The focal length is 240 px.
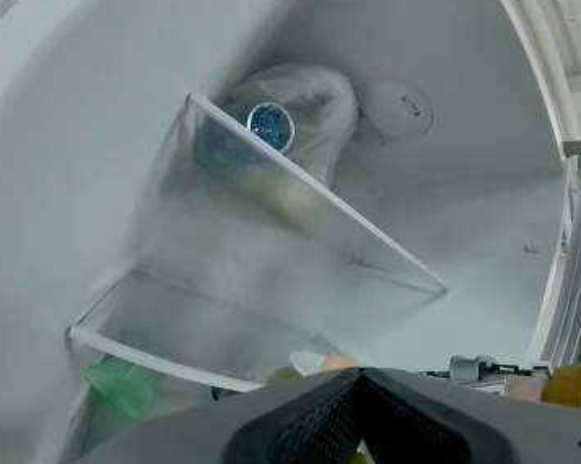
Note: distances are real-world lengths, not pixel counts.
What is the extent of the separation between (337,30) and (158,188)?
0.30 meters

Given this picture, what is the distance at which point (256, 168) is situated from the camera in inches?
14.07

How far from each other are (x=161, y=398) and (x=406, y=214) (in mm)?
593

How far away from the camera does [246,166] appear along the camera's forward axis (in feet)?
1.09

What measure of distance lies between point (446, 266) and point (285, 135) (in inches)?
12.36

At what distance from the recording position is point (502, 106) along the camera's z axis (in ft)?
0.71

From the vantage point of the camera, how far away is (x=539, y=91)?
167mm

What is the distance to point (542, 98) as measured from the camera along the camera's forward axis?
0.556ft

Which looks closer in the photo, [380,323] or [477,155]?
[477,155]

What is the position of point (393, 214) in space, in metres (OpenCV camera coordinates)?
(0.228, -0.043, 0.520)

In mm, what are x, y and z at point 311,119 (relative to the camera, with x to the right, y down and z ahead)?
(23, -154, 325)

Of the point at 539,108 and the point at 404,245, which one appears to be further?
the point at 404,245

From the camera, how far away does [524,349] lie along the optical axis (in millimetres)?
186

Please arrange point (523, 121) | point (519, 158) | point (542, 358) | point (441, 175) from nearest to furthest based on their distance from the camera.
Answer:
point (542, 358) → point (523, 121) → point (519, 158) → point (441, 175)

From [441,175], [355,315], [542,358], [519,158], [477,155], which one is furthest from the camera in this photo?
[355,315]

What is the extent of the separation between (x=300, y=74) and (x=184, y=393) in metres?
0.55

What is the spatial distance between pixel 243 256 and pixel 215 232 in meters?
0.07

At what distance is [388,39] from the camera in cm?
24.4

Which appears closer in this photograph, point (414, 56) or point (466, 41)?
point (466, 41)

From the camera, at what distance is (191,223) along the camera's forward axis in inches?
17.64

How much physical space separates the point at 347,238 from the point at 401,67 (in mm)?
376

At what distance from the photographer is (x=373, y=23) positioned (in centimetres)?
23.4

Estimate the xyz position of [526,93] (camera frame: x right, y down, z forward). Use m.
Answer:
(0.259, -0.174, 0.181)
